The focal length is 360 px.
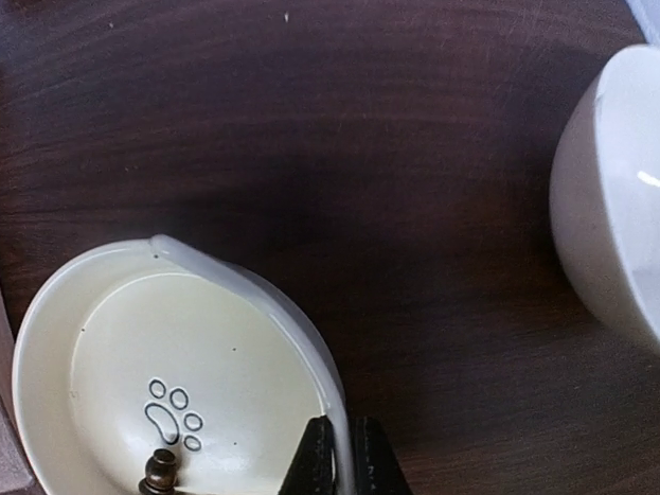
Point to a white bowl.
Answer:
[618,204]

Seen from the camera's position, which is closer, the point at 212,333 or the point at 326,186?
the point at 212,333

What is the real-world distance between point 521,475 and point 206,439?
0.443 feet

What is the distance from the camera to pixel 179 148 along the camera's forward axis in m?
0.14

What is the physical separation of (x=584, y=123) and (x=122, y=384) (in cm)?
18.5

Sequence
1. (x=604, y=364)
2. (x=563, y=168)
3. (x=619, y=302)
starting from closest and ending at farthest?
1. (x=619, y=302)
2. (x=563, y=168)
3. (x=604, y=364)

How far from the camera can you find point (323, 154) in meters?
0.14

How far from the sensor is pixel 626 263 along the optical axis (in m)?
0.07

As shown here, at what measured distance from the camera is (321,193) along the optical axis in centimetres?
14.0

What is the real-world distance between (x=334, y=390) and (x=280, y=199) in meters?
0.08

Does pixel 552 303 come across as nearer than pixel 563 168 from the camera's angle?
No

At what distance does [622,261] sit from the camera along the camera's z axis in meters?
0.07

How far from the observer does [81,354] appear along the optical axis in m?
0.12

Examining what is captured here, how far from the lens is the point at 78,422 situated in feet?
0.36

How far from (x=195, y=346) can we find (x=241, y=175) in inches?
2.71

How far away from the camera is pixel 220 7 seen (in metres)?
0.15

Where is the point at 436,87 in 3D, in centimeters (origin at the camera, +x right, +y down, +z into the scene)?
(4.8, -7.2, 14.6)

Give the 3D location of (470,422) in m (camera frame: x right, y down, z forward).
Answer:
(0.057, 0.071, 0.127)
